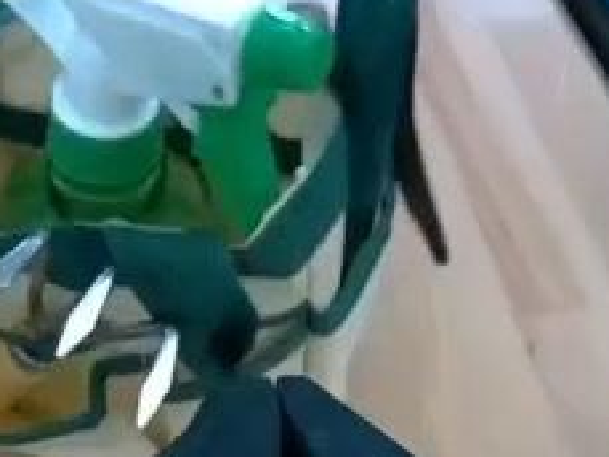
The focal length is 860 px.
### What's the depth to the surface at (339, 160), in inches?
Approx. 8.2 inches.

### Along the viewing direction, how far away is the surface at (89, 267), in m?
Approx. 0.186 metres.

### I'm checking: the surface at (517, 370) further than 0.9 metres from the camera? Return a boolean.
False

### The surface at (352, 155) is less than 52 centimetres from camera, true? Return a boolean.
True

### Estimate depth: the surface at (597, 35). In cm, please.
Approx. 48.9 centimetres.

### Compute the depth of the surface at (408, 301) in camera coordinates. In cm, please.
Approx. 37.0 centimetres.

